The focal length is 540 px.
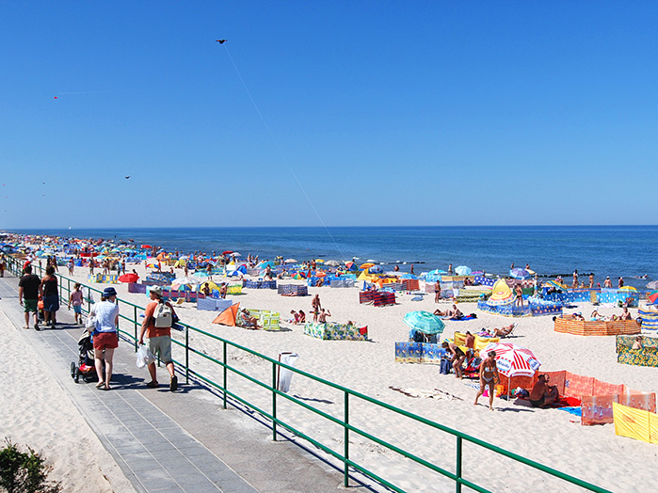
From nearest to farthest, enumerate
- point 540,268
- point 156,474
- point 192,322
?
point 156,474
point 192,322
point 540,268

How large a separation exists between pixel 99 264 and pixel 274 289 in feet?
54.6

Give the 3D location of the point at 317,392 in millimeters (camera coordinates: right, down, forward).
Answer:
(-218, 2783, 10184)

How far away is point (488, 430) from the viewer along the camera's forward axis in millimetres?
8948

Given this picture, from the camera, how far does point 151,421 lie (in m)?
5.38

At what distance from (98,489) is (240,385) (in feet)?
18.1

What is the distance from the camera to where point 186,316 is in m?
18.1

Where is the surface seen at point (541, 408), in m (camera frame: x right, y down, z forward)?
(4.08, 3.12, 10.38)

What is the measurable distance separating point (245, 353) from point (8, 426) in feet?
24.5

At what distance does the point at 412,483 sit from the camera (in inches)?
201

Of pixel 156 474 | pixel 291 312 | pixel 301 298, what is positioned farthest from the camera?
pixel 301 298

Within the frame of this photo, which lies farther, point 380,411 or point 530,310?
point 530,310

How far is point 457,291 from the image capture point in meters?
30.4

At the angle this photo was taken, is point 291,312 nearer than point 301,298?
Yes

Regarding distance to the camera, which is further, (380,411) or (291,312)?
(291,312)

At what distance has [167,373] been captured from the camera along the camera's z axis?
7287 millimetres

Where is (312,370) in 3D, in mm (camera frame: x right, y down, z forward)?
(-372, 2851, 12330)

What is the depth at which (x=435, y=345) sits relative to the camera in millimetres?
13975

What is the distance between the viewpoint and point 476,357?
515 inches

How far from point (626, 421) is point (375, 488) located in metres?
6.56

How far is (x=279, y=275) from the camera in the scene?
39.0 meters

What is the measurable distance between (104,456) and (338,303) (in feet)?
73.5

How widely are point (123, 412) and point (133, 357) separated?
2.73 meters
